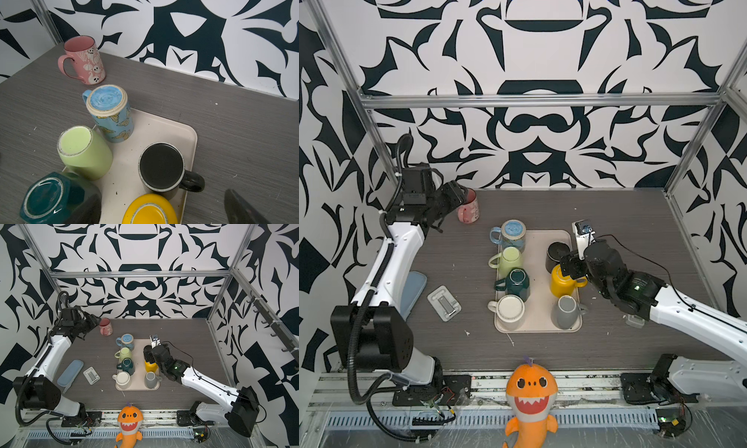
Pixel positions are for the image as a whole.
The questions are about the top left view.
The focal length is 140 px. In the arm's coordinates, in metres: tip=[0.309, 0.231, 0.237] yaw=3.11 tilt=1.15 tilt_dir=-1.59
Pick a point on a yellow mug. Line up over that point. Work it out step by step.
Yellow mug: pixel (149, 218)
Where the gripper would land: (163, 216)
Gap right in the image ≈ -0.019 m
Gap up in the image ≈ -0.002 m
Image right, in the arm's axes = (cos(yaw), sin(yaw)) = (cos(3.11), sin(3.11)) = (-1.000, 0.032)
Image up, in the arm's axes = (-sin(yaw), cos(yaw)) = (-0.032, -1.000)
Move = gap right × image right + gap up × image up = -0.019 × (-1.000, 0.032) + (-0.002) × (-0.032, -1.000) = (0.019, 0.001) m
Goal = tip + move = (0.309, 0.231) + (0.019, 0.001) = (0.328, 0.232) m
Distance to move = √(0.019² + 0.001²) = 0.019 m
Already lined up (within 0.02 m)? 0.019 < 0.02, so yes
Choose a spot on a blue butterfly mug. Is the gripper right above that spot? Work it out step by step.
Blue butterfly mug: pixel (111, 113)
Where the gripper would land: (163, 216)
Gap right in the image ≈ -0.102 m
Gap up in the image ≈ 0.159 m
Image right, in the arm's axes = (cos(yaw), sin(yaw)) = (cos(3.11), sin(3.11)) = (-1.000, 0.032)
Image up, in the arm's axes = (-sin(yaw), cos(yaw)) = (-0.032, -1.000)
Move = gap right × image right + gap up × image up = -0.102 × (-1.000, 0.032) + 0.159 × (-0.032, -1.000) = (0.097, -0.162) m
Goal = tip + move = (0.309, 0.231) + (0.097, -0.162) = (0.406, 0.069) m
Distance to move = √(0.097² + (-0.162)²) = 0.189 m
Lined up (within 0.02 m)? 0.189 ≥ 0.02, so no
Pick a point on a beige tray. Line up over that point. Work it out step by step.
Beige tray: pixel (167, 128)
Where the gripper would land: (163, 216)
Gap right in the image ≈ 0.011 m
Gap up in the image ≈ 0.200 m
Image right, in the arm's axes = (cos(yaw), sin(yaw)) = (cos(3.11), sin(3.11)) = (-1.000, 0.032)
Image up, in the arm's axes = (-sin(yaw), cos(yaw)) = (-0.032, -1.000)
Move = gap right × image right + gap up × image up = 0.011 × (-1.000, 0.032) + 0.200 × (-0.032, -1.000) = (-0.017, -0.200) m
Goal = tip + move = (0.309, 0.231) + (-0.017, -0.200) = (0.292, 0.031) m
Distance to move = √((-0.017)² + (-0.200)²) = 0.201 m
Already lined up (within 0.02 m)? 0.201 ≥ 0.02, so no
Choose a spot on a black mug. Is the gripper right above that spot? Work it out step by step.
Black mug: pixel (161, 166)
Where the gripper would land: (163, 216)
Gap right in the image ≈ -0.003 m
Gap up in the image ≈ 0.068 m
Image right, in the arm's axes = (cos(yaw), sin(yaw)) = (cos(3.11), sin(3.11)) = (-1.000, 0.032)
Image up, in the arm's axes = (-sin(yaw), cos(yaw)) = (-0.032, -1.000)
Move = gap right × image right + gap up × image up = -0.003 × (-1.000, 0.032) + 0.068 × (-0.032, -1.000) = (0.001, -0.068) m
Goal = tip + move = (0.309, 0.231) + (0.001, -0.068) = (0.310, 0.163) m
Distance to move = √(0.001² + (-0.068)²) = 0.068 m
Lined up (within 0.02 m)? 0.068 ≥ 0.02, so no
